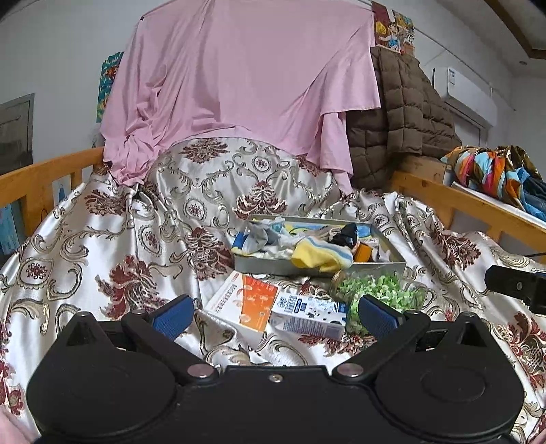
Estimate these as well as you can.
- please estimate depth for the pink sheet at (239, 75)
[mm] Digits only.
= 1015
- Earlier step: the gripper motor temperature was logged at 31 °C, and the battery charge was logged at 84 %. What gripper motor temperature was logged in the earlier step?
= The logged gripper motor temperature was 31 °C.
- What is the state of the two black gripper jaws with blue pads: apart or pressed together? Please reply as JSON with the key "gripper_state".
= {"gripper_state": "apart"}
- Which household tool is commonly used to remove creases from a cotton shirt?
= A clothes iron
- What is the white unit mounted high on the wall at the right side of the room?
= It appears to be a wall-mounted air conditioner.
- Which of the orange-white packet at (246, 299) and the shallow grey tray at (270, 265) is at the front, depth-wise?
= orange-white packet
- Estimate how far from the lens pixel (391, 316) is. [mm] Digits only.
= 105
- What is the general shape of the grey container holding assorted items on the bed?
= Rectangular, with an open top
